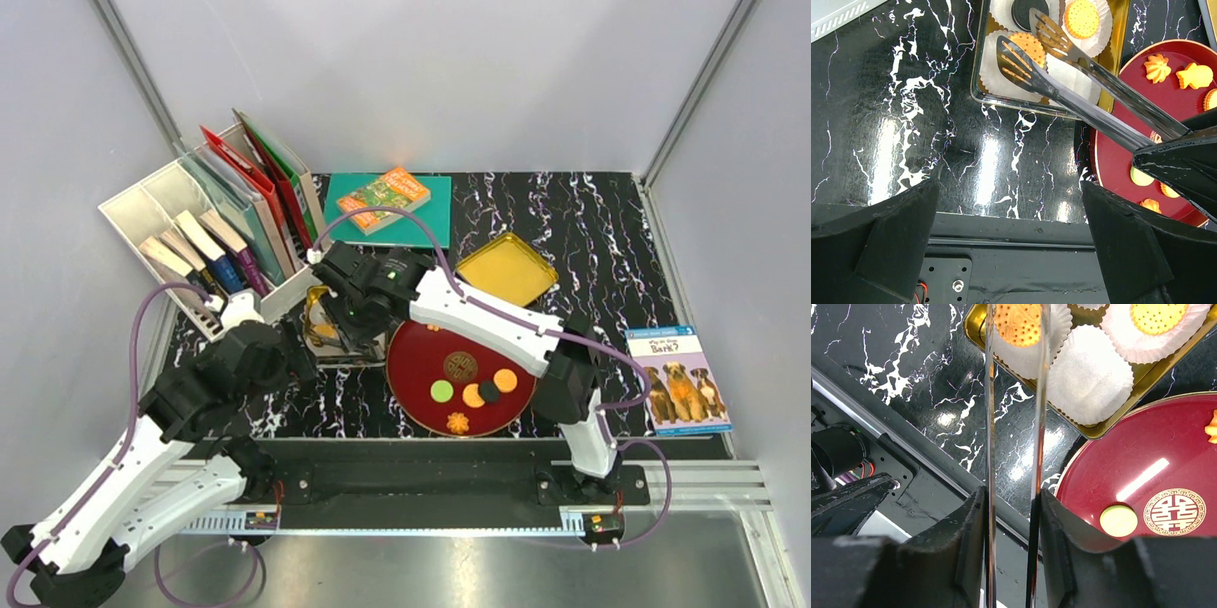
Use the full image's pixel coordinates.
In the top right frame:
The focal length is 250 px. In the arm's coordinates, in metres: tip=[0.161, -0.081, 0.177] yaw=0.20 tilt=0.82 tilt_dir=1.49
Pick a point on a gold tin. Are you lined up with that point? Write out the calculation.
Gold tin: pixel (1019, 105)
Where the gripper would land if it went straight down: (973, 157)
Offset right in the image ≈ 0.049 m
Offset up in the image ≈ 0.064 m
Image right, in the arm's axes = (cos(yaw), sin(yaw)) = (cos(0.20), sin(0.20)) = (0.980, 0.199)
Image up, in the arm's axes = (-sin(yaw), cos(yaw)) = (-0.199, 0.980)
Move = offset right * image right + offset up * image up = 0.049 * (0.980, 0.199) + 0.064 * (-0.199, 0.980) = (0.035, 0.072) m
Goal = tip + move = (0.161, -0.081) + (0.035, 0.072) = (0.196, -0.009) m
Distance to move = sqrt(0.035^2 + 0.072^2) = 0.080 m
Lined up (within 0.02 m)? 0.080 >= 0.02, so no
